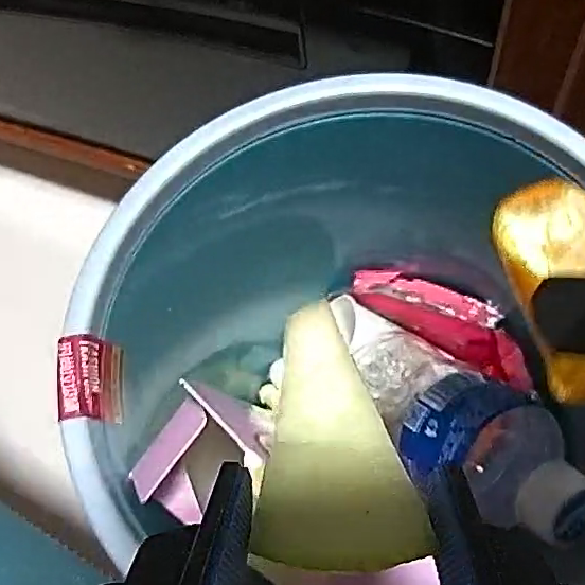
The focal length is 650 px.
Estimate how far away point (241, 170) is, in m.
0.268
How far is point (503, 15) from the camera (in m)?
0.308
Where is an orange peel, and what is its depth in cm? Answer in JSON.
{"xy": [555, 238], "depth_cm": 14.8}
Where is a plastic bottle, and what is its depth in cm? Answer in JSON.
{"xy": [492, 440], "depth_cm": 26.7}
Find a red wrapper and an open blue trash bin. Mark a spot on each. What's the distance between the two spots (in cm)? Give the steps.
Red wrapper: at (439, 313), depth ≈ 37.4 cm
Open blue trash bin: at (184, 228), depth ≈ 26.8 cm
Difference across the image ≈ 12.8 cm
Depth difference = 37.4 - 26.8 = 10.6 cm
Straight-line distance = √(difference across the image² + depth difference²) = √(12.8² + 10.6²) = 16.6 cm
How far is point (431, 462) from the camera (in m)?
0.275
